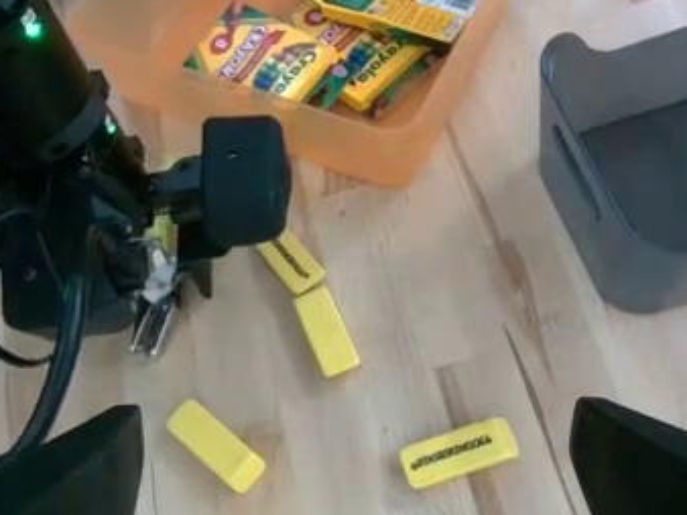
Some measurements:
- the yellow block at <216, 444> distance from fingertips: 26.0 cm
